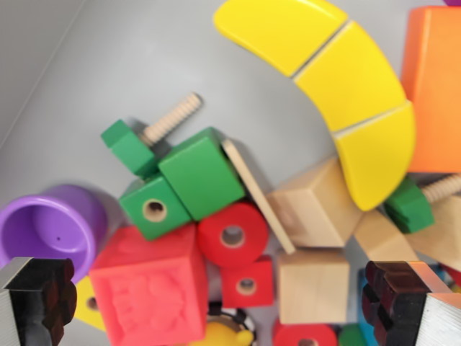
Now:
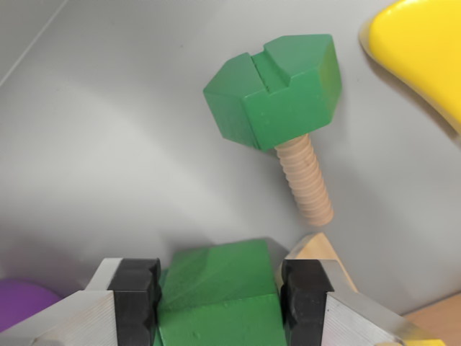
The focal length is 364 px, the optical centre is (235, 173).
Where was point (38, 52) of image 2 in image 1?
[58, 57]
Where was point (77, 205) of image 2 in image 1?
[89, 138]
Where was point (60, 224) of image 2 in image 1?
[82, 151]
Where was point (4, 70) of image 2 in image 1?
[43, 68]
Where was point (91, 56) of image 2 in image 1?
[85, 56]
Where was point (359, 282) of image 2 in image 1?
[254, 167]
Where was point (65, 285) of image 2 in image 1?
[89, 186]
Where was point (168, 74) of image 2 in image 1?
[126, 59]
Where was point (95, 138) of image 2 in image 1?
[93, 100]
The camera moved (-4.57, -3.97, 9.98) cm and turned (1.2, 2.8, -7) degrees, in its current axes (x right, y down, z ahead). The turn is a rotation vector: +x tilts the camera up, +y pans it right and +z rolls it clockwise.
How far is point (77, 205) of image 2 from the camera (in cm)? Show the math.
Same point in image 1: (89, 138)
Lens distortion: small
Without the rotation = (89, 138) rotated by (-1.2, -2.8, 7) degrees = (73, 126)
Disparity in y = 126 - 205 = -79 px
Pixels from centre = 126 - 173 = -47 px
Depth = (focal length · move down - pixels from centre · move ahead) / disparity = (364 · (-3.97) - (-47) · 9.98) / (-79) = (-1445.08 - (-469.06)) / (-79) = -976.02 / (-79) = 12.4 cm
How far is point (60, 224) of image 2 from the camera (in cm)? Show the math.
Same point in image 1: (82, 151)
Lens distortion: small
Without the rotation = (82, 151) rotated by (-1.2, -2.8, 7) degrees = (64, 138)
Disparity in y = 138 - 224 = -86 px
Pixels from centre = 138 - 173 = -35 px
Depth = (focal length · move down - pixels from centre · move ahead) / disparity = (364 · (-3.97) - (-35) · 9.98) / (-86) = (-1445.08 - (-349.3)) / (-86) = -1095.78 / (-86) = 12.7 cm
